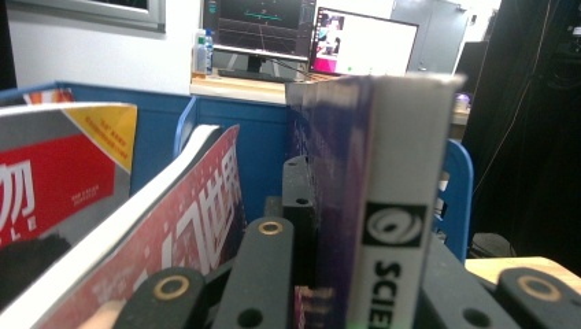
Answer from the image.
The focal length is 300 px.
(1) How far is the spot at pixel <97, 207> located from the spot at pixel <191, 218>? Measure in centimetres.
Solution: 11.7 centimetres
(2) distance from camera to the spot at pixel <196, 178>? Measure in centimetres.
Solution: 12.6 centimetres
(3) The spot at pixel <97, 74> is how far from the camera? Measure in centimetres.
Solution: 120.1 centimetres
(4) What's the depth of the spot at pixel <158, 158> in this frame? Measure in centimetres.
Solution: 21.5 centimetres
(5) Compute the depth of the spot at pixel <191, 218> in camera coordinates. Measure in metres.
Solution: 0.119 metres
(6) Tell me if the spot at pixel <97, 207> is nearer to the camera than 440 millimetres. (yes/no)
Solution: Yes
